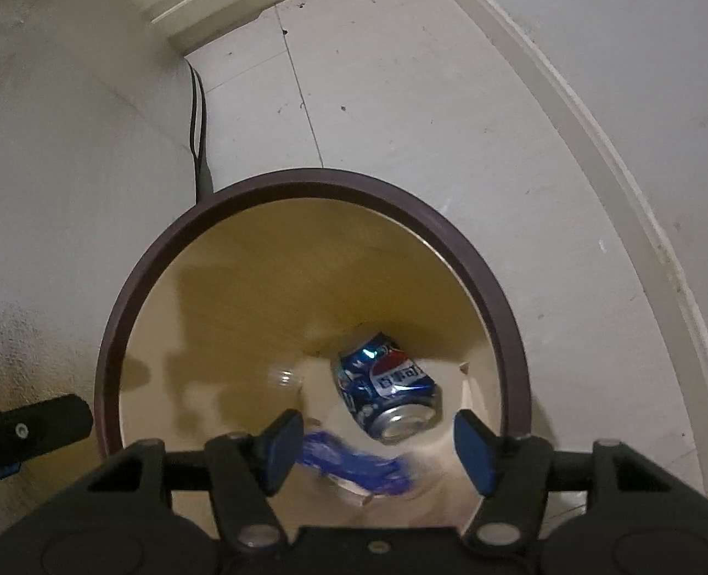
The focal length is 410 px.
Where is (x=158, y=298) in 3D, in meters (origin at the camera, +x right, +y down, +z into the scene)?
(-0.129, 0.006, 0.248)

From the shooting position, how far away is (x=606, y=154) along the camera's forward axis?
0.377 metres

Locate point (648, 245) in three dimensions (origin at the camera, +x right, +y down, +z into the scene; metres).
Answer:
(0.310, -0.051, 0.351)

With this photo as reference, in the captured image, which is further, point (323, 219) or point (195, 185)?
point (195, 185)

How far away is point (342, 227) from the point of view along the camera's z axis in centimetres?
25.1

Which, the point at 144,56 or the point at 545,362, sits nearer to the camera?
the point at 545,362

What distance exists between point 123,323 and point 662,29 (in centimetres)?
45.1

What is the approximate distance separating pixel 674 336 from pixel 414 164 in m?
0.379

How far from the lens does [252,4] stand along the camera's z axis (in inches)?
27.78

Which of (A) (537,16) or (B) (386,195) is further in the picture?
(A) (537,16)

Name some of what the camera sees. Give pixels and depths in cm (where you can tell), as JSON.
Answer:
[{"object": "dented blue cola can", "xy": [389, 392], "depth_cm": 37.4}, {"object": "skirting board", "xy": [619, 183], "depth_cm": 36.9}, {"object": "blue wrapper", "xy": [357, 466]}]

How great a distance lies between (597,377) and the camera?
37.4cm

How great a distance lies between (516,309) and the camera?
422mm

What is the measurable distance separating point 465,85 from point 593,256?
1.002 ft

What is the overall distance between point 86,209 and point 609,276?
57.5cm

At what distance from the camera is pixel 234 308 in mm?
295

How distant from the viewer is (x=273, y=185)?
0.737ft

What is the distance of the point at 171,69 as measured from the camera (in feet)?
1.971
